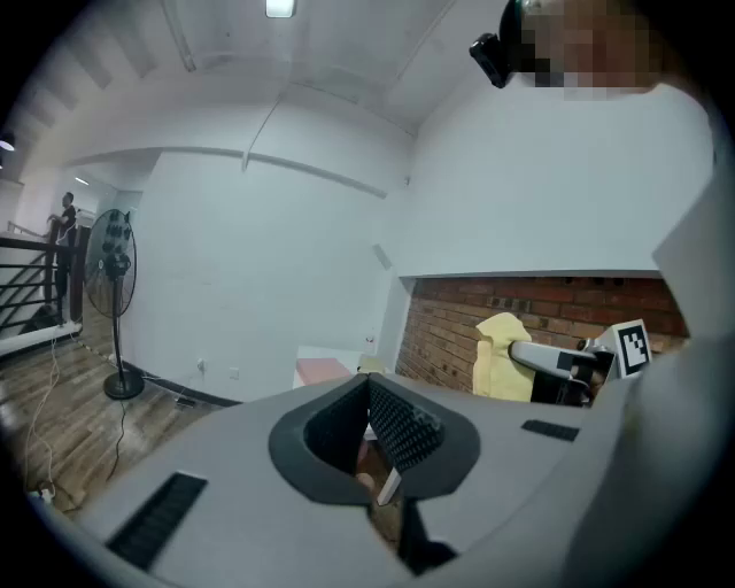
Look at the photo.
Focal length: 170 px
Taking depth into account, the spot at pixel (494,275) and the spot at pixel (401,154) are 1.592 meters apart.
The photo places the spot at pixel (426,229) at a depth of 1.158 meters.
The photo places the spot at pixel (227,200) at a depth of 1.067 meters.
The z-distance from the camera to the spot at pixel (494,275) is 0.676 meters.
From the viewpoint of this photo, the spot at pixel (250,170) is 1.105 meters away.
